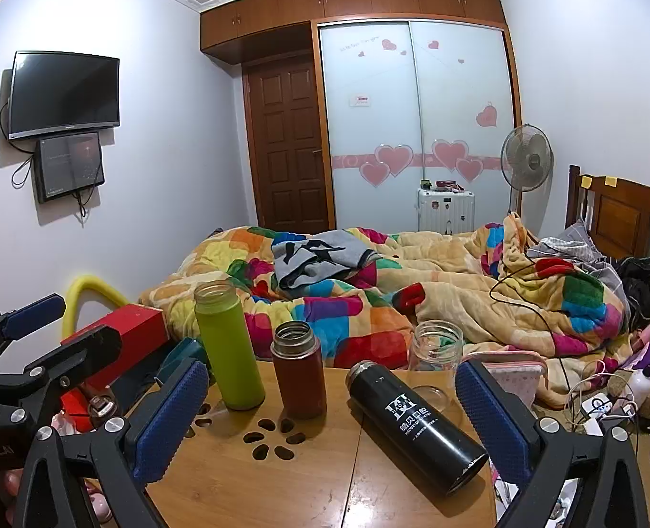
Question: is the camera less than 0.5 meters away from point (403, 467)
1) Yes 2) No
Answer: 1

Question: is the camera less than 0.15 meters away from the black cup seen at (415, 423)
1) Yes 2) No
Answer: 2

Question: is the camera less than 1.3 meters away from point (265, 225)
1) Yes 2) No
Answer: 2

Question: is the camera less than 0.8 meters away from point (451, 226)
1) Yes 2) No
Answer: 2

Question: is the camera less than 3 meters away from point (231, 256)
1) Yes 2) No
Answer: 1

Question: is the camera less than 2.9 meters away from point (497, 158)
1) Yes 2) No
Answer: 1

